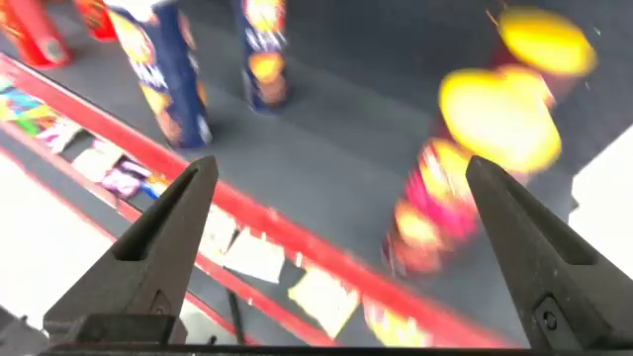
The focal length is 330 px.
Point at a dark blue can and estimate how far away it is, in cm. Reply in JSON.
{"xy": [150, 23], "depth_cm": 30.5}
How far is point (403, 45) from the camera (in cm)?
48.6
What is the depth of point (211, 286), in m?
1.142
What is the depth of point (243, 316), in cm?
108.6
